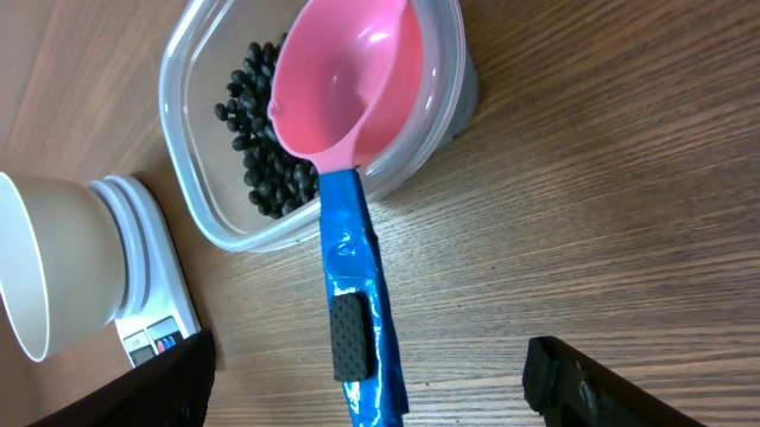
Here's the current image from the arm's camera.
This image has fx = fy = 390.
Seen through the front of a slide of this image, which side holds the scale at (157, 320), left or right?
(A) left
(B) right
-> (A) left
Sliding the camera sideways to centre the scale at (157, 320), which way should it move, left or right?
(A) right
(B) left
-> (B) left
